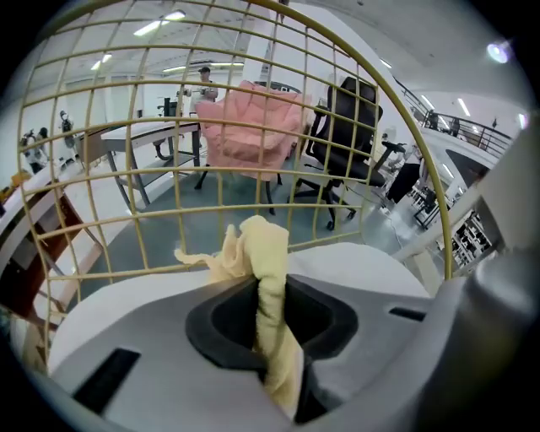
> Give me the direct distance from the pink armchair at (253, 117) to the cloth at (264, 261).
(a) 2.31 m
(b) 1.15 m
b
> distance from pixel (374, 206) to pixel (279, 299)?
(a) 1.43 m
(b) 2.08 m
b
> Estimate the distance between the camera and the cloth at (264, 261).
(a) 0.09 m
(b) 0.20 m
a
